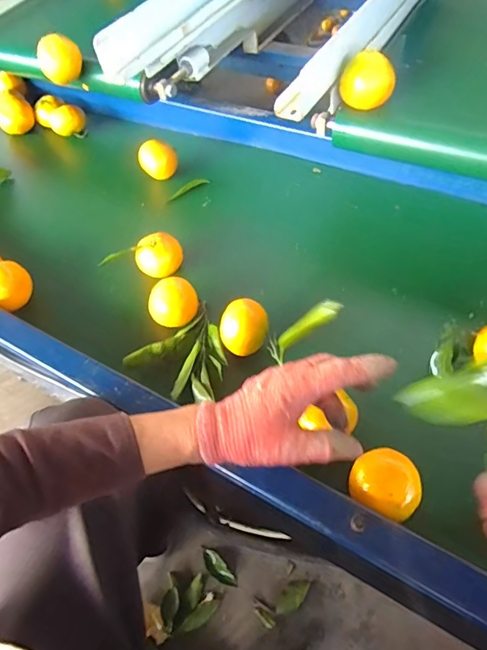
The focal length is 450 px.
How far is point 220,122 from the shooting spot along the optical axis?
0.78 m

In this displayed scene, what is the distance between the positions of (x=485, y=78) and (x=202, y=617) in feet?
2.92

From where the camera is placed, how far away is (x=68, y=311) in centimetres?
62.9

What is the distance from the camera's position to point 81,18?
0.97 m

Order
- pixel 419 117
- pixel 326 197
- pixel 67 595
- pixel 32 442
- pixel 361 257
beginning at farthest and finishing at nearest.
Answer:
pixel 326 197 → pixel 361 257 → pixel 419 117 → pixel 67 595 → pixel 32 442

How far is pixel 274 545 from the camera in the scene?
0.79 metres

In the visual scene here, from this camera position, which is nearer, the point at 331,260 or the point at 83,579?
the point at 83,579

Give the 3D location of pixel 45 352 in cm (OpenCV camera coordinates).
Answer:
(-23.5, 3.3, 53.0)

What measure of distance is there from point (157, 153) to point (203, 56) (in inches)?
6.65

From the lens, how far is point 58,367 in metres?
0.52

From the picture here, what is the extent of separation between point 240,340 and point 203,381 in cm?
6.5

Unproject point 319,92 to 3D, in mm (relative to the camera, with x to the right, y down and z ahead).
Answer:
(89, -274, 527)

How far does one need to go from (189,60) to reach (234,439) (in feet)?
2.04

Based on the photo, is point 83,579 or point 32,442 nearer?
point 32,442

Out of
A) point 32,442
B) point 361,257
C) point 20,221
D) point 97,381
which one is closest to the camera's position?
point 32,442

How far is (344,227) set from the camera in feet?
2.17

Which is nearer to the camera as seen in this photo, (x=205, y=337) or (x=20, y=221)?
(x=205, y=337)

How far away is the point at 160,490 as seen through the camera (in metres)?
0.83

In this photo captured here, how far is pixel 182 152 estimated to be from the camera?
2.570 ft

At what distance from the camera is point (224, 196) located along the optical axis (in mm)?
731

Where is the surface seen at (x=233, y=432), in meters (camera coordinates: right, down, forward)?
(-0.008, 0.085, 0.352)

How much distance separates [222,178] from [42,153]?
387 millimetres

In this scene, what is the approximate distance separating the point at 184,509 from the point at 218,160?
0.63 meters
